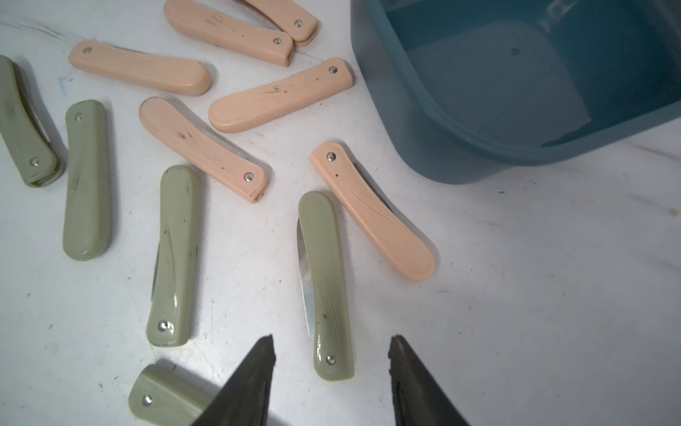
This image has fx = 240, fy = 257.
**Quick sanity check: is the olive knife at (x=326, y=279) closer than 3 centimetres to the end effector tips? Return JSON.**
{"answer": false}

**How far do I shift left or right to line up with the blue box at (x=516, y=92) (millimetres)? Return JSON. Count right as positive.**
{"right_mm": 127}

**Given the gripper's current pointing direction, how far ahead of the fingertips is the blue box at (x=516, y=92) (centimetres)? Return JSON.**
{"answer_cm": 12.2}

